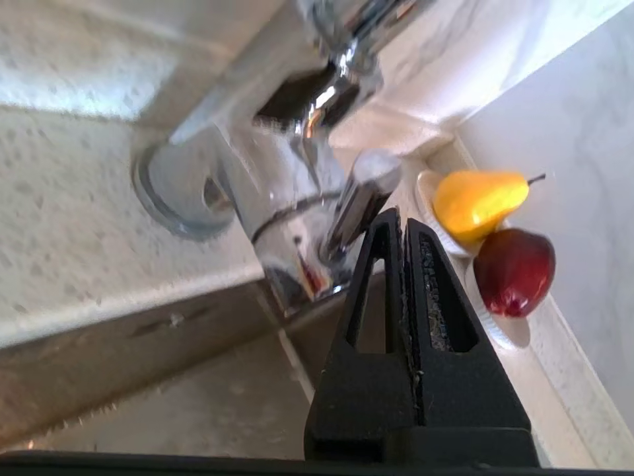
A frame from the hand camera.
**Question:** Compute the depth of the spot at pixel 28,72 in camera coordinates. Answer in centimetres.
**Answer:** About 16.9 centimetres from the camera.

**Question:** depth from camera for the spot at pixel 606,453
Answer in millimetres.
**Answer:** 430 millimetres or so.

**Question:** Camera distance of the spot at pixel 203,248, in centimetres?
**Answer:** The camera is 21.9 centimetres from the spot at pixel 203,248.

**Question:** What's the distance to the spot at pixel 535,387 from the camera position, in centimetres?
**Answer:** The depth is 41.3 centimetres.

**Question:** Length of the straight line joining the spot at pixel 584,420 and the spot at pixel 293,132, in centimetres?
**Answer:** Just about 45.3 centimetres.

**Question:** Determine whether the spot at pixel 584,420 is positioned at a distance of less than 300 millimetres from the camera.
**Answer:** No

